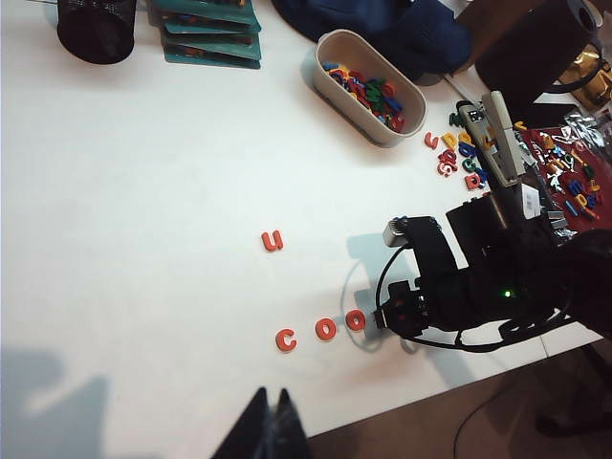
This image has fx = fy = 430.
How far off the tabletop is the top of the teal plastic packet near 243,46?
0.016 m.

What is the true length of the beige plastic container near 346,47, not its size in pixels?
0.190 m.

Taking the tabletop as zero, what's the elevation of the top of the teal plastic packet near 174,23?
0.033 m.

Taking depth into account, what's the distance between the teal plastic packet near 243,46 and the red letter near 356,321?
0.402 m.

